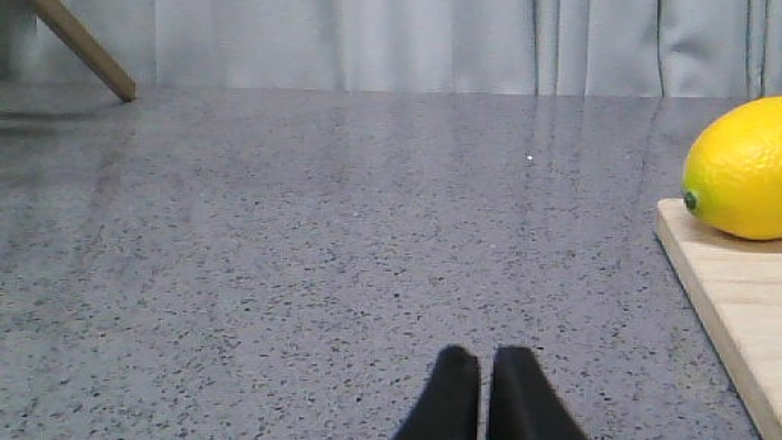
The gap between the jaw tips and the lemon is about 25.7 cm.
